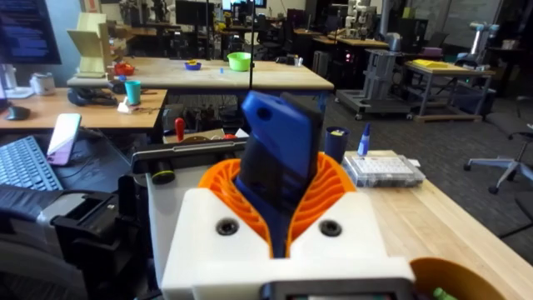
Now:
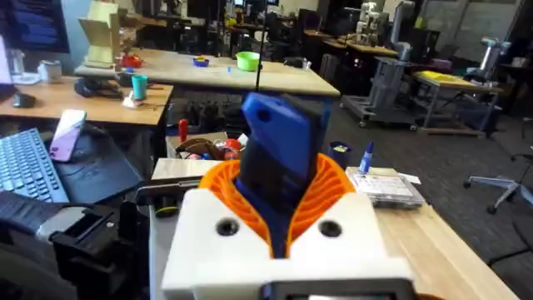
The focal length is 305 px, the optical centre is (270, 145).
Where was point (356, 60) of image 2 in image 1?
[348, 55]
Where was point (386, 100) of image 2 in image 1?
[380, 91]
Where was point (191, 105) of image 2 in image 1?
[186, 110]
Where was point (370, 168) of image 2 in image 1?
[368, 151]
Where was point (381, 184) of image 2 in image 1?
[380, 164]
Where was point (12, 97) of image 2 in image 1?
[6, 111]
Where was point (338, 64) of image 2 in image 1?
[330, 60]
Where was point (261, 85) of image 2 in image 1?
[254, 84]
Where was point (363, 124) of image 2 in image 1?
[359, 117]
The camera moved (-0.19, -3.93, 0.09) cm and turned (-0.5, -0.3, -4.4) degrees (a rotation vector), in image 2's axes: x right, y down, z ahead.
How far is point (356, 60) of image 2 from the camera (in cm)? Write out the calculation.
In image 1: (348, 55)
Lens distortion: small
Without the rotation = (348, 55) rotated by (0.5, 0.3, 4.4) degrees = (357, 58)
Parallax in y = 58 - 60 = -2 px, too small to triangulate
Depth by eye: about 460.4 cm
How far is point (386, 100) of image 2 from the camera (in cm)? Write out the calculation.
In image 1: (380, 91)
Lens distortion: small
Without the rotation = (380, 91) rotated by (0.5, 0.3, 4.4) degrees = (386, 97)
Parallax in y = 97 - 100 = -3 px, too small to triangulate
Depth by eye: about 404.4 cm
